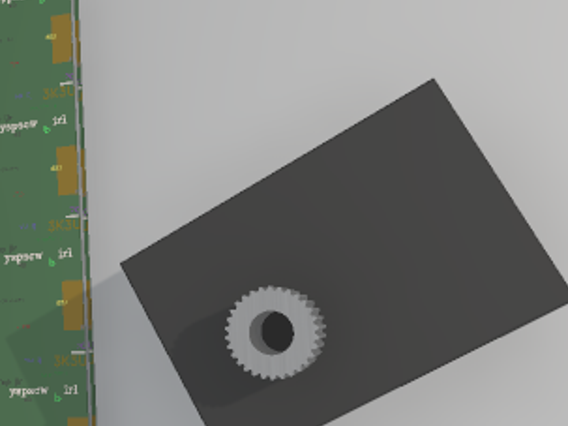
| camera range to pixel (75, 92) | 13.4 inches. |
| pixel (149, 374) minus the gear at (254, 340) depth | 3.6 inches. |
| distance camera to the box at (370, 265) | 9.9 inches. |
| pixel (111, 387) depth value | 12.9 inches. |
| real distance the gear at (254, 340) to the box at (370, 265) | 1.5 inches. |
